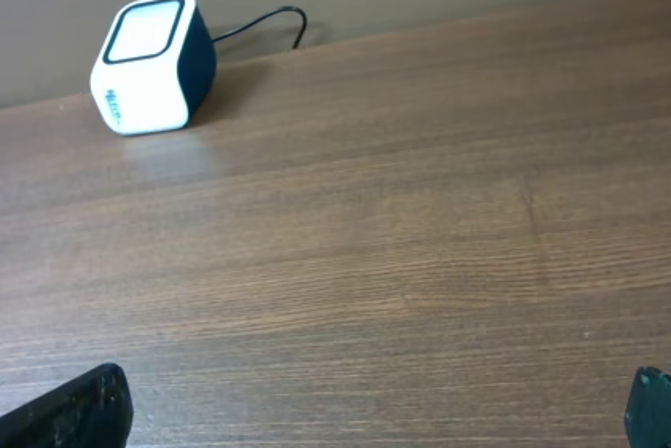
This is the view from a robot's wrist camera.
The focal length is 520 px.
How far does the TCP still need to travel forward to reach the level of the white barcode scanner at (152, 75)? 15.1 in
